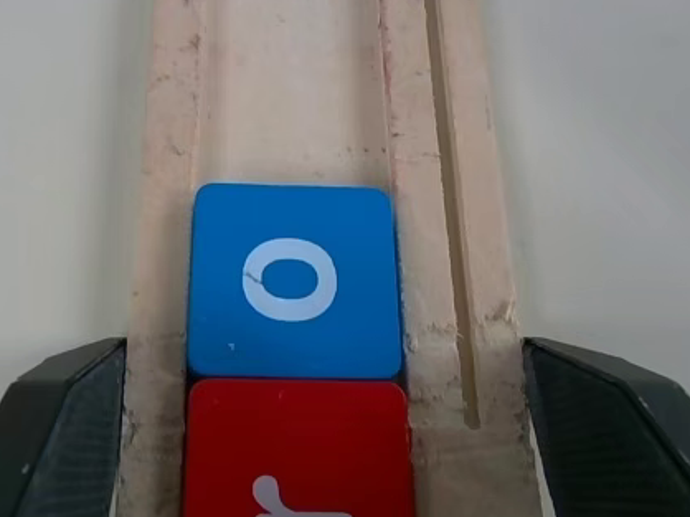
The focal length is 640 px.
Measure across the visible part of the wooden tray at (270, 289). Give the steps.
True span ≈ 6.1 cm
Opposite edges: (134, 289), (512, 289)
Span in the image = 512 - 134 = 378 px
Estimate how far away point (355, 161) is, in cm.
11.7
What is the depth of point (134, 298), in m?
0.101
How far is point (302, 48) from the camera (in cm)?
11.8
